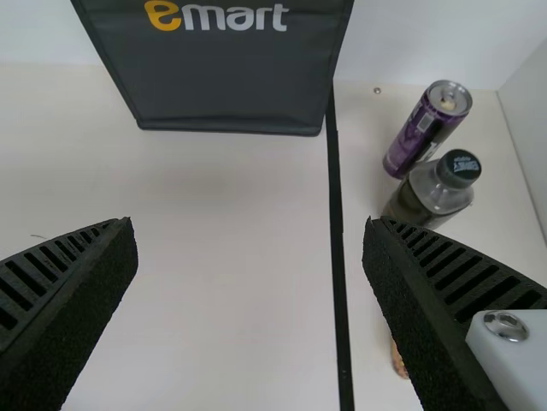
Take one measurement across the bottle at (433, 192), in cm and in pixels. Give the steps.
Real size ≈ 6.7 cm
Opposite edges: (416, 167), (451, 217)
Size in the image = √((451 - 416)² + (217 - 167)²) = 61 px
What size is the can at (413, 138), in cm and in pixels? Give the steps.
Real size ≈ 15.4 cm
Opposite edges: (386, 170), (461, 86)
Size in the image = √((461 - 386)² + (170 - 86)²) = 113 px
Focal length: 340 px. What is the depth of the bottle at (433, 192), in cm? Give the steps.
Depth = focal length · real size / size in the image = 340 · 6.7 / 61 = 37.3 cm
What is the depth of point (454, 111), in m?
0.387
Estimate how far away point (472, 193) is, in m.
0.356
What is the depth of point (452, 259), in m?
0.087
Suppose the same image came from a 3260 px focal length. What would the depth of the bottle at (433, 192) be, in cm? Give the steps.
Depth = focal length · real size / size in the image = 3260 · 6.7 / 61 = 358.1 cm
